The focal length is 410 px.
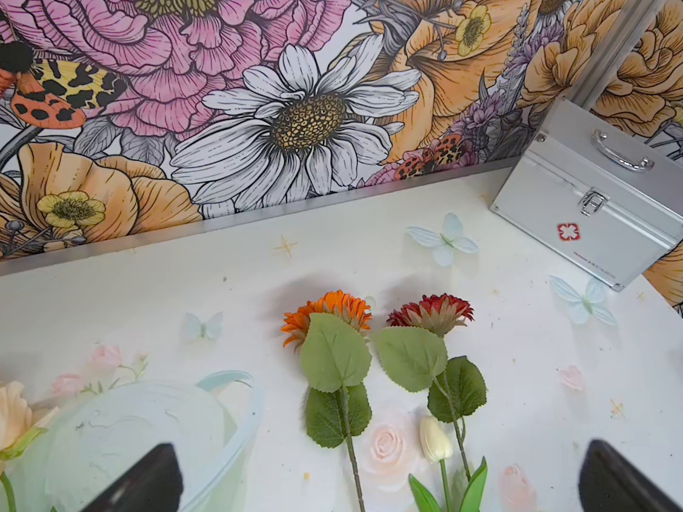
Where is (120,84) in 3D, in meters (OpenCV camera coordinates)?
(-0.209, -0.155, 0.411)

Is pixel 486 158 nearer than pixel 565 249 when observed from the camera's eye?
No

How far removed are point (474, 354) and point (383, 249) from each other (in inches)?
7.42

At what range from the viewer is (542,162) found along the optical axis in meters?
0.601

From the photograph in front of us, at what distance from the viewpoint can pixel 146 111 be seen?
1.450ft

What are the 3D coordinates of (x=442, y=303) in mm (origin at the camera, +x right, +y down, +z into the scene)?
(122, 52, 477)

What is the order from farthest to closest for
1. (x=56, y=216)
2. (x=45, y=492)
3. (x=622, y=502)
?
(x=56, y=216), (x=45, y=492), (x=622, y=502)

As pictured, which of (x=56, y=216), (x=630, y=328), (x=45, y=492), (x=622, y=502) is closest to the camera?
(x=622, y=502)

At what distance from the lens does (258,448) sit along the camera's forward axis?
0.424 meters

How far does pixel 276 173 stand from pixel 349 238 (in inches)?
5.31

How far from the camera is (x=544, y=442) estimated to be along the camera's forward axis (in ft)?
1.556

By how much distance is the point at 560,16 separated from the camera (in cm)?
58.5

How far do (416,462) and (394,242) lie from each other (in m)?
0.288

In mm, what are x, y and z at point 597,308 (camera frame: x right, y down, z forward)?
(411, 78, 616)

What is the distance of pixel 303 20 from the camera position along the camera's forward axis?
43.3cm

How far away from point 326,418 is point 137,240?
0.322 metres

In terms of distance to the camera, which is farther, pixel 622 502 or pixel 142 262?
pixel 142 262

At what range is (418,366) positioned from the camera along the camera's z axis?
0.480 m

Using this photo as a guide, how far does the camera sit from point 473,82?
0.612 meters

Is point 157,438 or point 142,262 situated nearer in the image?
point 157,438

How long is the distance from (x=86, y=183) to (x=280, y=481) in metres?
0.361

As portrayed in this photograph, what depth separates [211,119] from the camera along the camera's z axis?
18.85 inches

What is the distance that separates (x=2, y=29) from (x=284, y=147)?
0.285m
